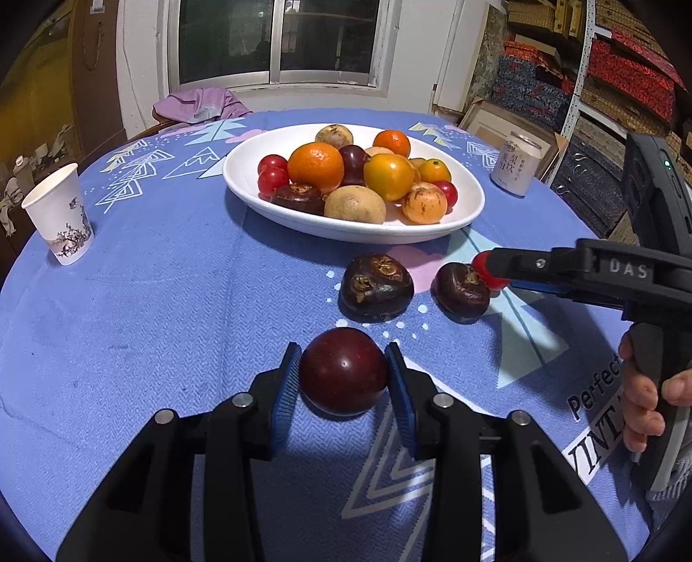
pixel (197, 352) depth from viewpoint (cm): 12.8
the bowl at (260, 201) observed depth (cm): 16.2
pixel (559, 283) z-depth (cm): 10.6
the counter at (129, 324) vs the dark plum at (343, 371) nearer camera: dark plum
